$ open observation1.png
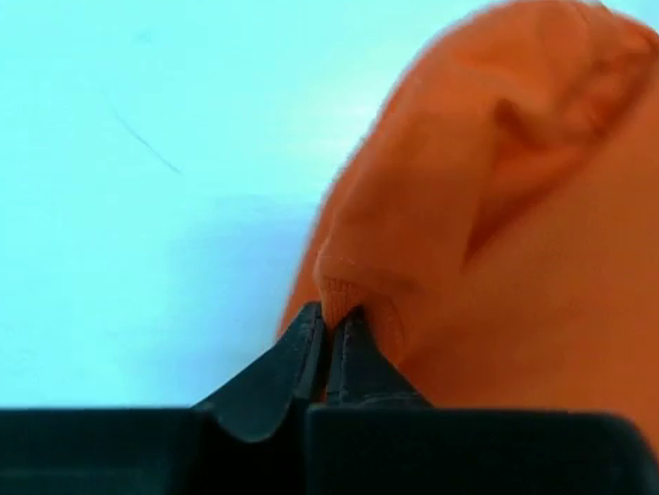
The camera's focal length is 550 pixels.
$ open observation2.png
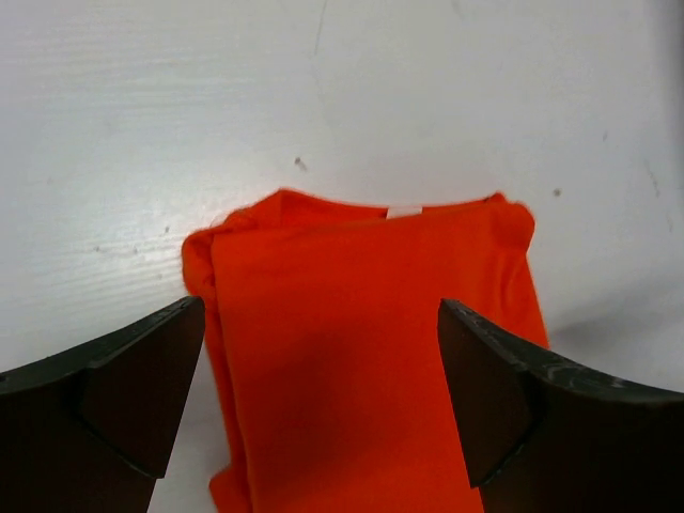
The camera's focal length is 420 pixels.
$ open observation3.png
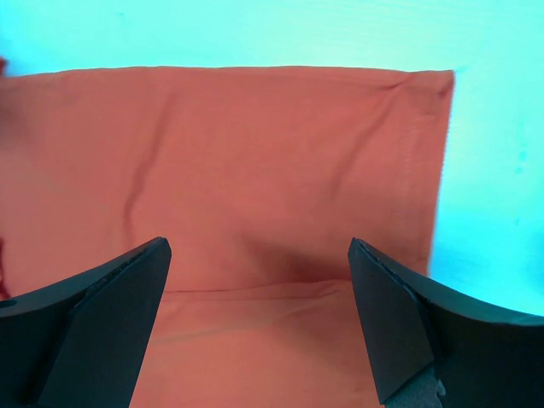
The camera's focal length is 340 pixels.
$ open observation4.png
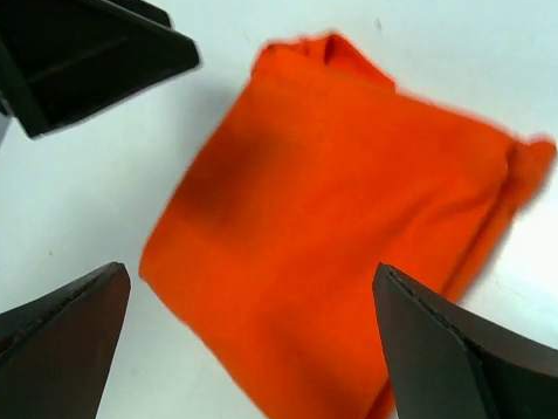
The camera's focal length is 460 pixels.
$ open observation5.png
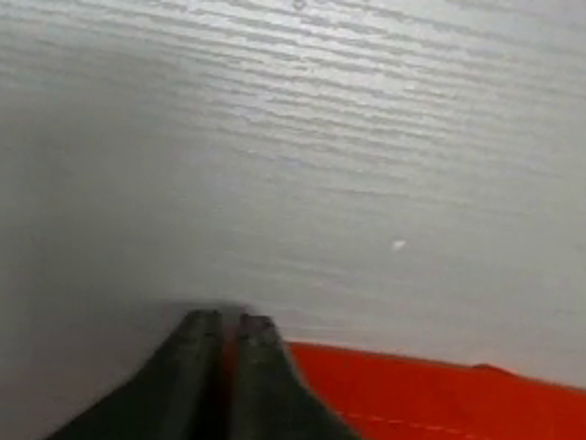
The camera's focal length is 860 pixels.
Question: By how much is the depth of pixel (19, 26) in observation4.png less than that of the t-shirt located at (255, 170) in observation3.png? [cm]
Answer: 7.2

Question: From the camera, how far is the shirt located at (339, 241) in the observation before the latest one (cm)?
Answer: 26.9

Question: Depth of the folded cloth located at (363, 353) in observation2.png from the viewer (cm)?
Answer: 25.0

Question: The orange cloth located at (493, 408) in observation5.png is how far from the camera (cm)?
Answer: 16.2

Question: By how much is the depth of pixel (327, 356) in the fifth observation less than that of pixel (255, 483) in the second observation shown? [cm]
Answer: 6.9

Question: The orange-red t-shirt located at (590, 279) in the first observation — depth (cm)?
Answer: 15.7

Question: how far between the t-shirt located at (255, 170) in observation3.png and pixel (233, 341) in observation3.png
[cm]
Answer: 14.3

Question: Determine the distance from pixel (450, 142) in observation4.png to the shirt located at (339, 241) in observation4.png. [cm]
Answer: 8.1

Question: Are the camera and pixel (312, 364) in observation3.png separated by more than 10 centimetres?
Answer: yes

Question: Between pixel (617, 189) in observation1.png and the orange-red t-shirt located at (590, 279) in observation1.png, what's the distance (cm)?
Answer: 2.7

